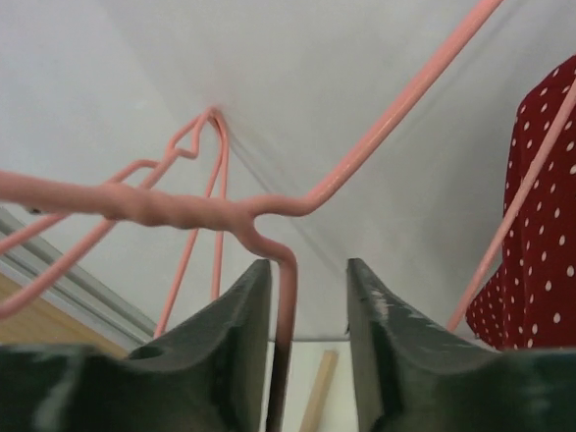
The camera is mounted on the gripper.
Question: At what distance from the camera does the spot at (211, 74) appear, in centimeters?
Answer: 27.6 centimeters

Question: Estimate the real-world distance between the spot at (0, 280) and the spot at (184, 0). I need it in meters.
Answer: 0.370 meters

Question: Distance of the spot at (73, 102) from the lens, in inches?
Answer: 12.3 inches

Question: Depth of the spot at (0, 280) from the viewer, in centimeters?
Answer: 45.4 centimeters

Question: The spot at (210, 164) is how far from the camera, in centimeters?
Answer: 34.2 centimeters

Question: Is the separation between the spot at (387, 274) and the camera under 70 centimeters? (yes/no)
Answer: yes

